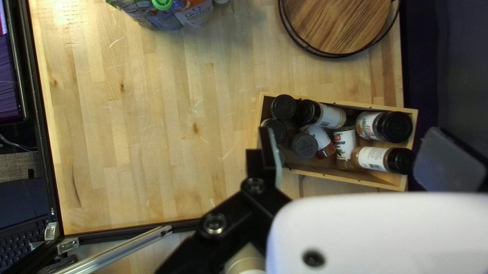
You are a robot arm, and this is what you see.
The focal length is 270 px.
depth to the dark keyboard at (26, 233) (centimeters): 75.4
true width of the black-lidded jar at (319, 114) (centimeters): 4.1
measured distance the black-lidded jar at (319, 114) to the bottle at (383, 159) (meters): 0.135
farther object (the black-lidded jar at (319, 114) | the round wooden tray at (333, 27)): round wooden tray
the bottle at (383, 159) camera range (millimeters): 460
